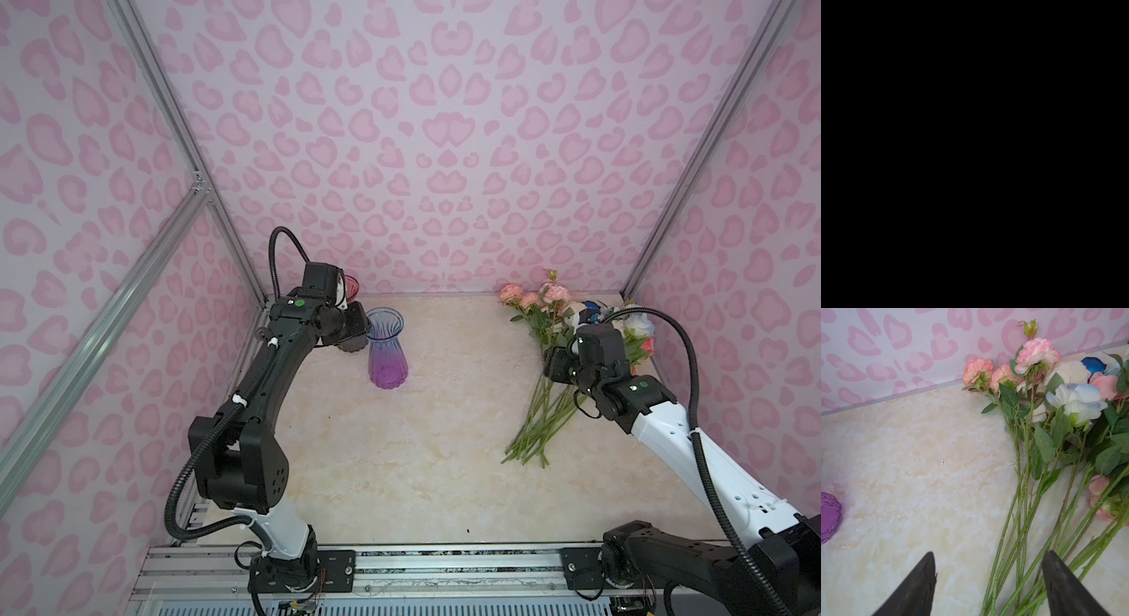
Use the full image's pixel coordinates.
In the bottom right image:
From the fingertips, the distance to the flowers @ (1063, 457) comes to 0.244 metres.
